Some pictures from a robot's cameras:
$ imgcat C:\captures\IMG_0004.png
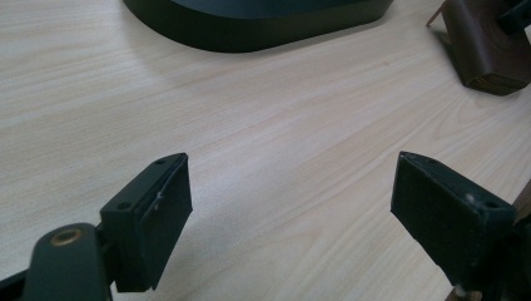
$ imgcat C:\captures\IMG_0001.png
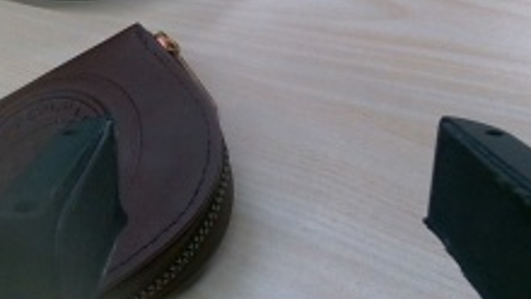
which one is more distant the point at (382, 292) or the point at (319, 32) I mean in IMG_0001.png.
point at (319, 32)
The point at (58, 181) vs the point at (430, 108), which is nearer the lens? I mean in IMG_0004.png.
point at (58, 181)
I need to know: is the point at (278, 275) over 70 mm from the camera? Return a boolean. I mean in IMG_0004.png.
True
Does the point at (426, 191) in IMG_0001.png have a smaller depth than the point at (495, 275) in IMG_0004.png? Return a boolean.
False
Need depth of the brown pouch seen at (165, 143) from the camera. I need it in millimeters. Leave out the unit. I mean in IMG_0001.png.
148
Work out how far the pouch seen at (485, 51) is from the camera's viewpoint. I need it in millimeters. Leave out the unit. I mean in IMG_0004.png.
259
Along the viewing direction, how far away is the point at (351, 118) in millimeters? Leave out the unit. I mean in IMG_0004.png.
202
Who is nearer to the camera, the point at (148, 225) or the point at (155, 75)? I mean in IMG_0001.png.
point at (148, 225)
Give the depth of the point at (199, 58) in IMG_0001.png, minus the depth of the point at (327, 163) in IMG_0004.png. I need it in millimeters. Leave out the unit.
33
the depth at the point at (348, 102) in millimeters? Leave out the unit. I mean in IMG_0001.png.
189
